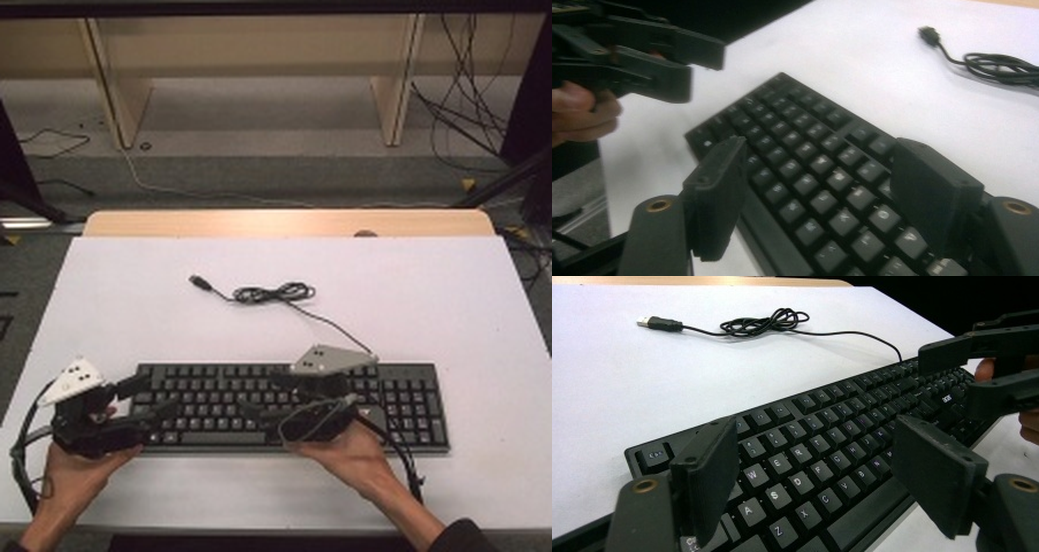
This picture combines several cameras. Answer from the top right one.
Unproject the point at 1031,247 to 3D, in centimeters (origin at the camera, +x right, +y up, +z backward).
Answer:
(4.8, -2.2, -5.1)

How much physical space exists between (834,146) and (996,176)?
0.111 meters

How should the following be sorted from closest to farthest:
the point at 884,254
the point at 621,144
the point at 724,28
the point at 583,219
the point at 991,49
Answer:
the point at 884,254 → the point at 991,49 → the point at 621,144 → the point at 724,28 → the point at 583,219

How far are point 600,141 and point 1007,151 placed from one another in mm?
409

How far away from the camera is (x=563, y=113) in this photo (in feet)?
0.657

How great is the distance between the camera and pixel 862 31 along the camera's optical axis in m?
0.347

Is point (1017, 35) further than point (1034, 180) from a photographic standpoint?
Yes

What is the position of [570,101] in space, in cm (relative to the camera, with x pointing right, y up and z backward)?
(-16.3, 2.7, -18.2)

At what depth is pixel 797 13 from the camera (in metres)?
0.440

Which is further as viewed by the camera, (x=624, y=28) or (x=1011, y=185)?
(x=624, y=28)

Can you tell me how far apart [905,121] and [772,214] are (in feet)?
0.458

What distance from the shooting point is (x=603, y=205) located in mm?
1118

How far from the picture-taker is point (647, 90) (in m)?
0.186

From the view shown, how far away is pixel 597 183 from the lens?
48.02 inches

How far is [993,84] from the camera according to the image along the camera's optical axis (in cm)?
22.8

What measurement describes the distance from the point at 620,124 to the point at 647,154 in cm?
9.2

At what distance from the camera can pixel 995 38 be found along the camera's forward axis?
27.2 centimetres

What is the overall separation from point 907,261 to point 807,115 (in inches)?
5.16

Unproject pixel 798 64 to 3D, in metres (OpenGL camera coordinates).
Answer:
(0.004, 0.094, -0.324)

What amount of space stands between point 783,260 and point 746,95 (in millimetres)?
173

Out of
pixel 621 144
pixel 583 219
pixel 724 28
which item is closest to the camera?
pixel 621 144

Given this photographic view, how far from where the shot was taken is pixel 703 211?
0.217 ft

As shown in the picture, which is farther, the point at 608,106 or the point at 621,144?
the point at 621,144
